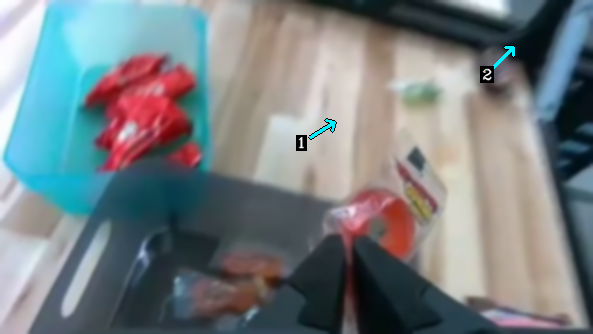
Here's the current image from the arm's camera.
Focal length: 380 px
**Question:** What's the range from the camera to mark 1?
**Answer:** About 40.5 cm.

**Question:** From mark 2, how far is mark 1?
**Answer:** About 30.5 cm.

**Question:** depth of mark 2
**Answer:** About 51.9 cm.

